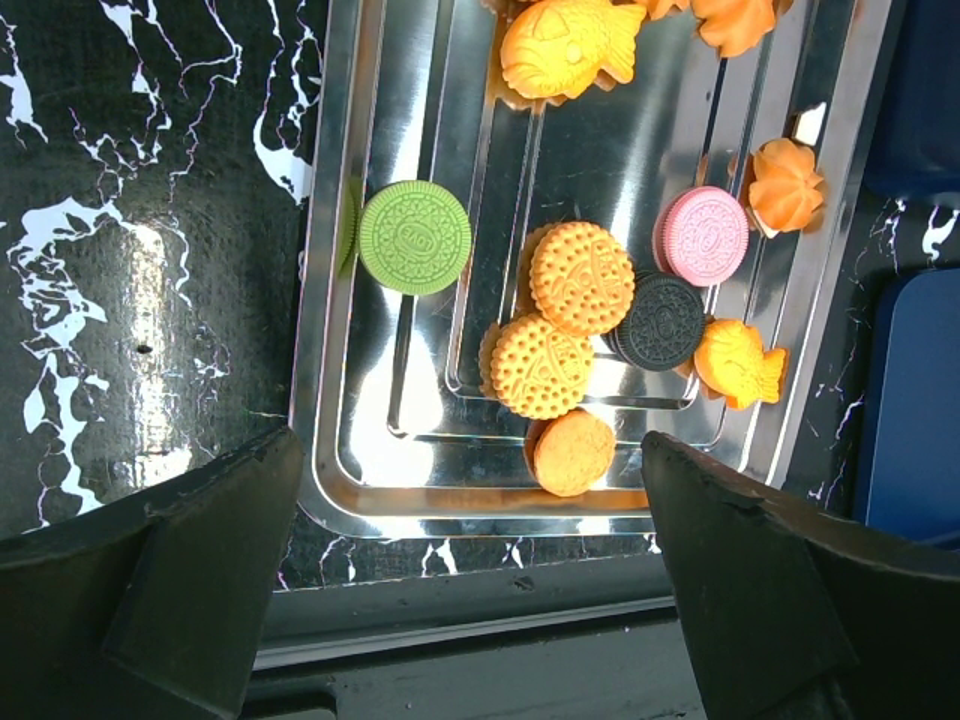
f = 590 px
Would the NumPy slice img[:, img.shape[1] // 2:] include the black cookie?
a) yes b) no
a
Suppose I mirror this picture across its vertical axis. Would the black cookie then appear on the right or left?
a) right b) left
b
